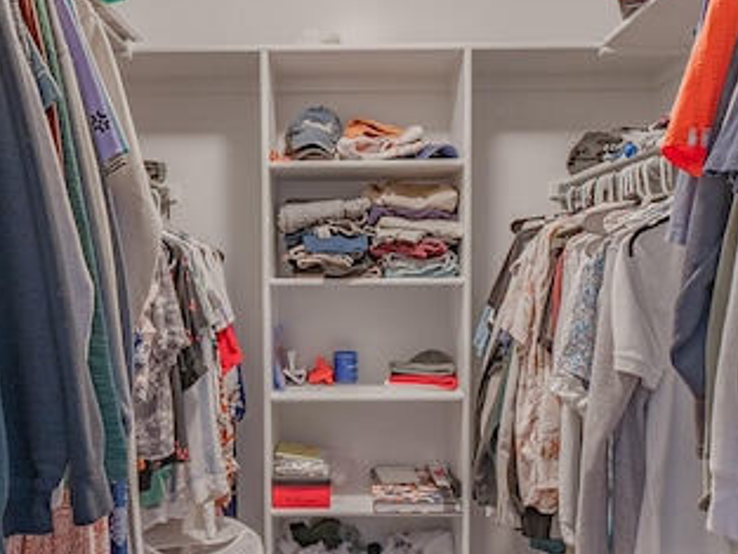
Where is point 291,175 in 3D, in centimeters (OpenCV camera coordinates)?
(-27, -34, 221)

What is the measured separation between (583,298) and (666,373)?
256 millimetres

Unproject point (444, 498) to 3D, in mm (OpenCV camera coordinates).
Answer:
(239, 720, 2099)

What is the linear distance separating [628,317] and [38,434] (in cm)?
105

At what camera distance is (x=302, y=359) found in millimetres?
2346

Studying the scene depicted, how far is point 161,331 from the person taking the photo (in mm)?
1528

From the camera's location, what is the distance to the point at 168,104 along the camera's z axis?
232 centimetres

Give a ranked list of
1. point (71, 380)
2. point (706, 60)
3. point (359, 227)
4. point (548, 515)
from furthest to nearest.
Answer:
point (359, 227), point (548, 515), point (706, 60), point (71, 380)

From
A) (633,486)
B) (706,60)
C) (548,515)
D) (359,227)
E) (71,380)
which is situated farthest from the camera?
(359,227)

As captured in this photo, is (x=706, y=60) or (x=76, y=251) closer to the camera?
(x=76, y=251)

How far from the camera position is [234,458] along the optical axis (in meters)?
2.15

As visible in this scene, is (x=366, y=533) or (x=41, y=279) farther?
(x=366, y=533)

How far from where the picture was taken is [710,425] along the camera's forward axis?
830 millimetres

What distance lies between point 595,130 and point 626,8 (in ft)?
1.93

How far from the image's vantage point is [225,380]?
75.5 inches

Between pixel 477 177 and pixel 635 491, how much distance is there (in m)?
1.32

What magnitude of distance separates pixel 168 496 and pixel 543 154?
1.67 metres

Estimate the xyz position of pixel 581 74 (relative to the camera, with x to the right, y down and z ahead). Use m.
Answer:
(0.72, -0.68, 2.30)

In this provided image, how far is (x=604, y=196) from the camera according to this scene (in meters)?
1.83

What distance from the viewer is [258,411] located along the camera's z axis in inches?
92.4

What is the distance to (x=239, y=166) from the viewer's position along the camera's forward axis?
2352mm

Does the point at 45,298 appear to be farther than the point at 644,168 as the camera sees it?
No

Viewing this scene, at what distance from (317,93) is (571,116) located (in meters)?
0.90
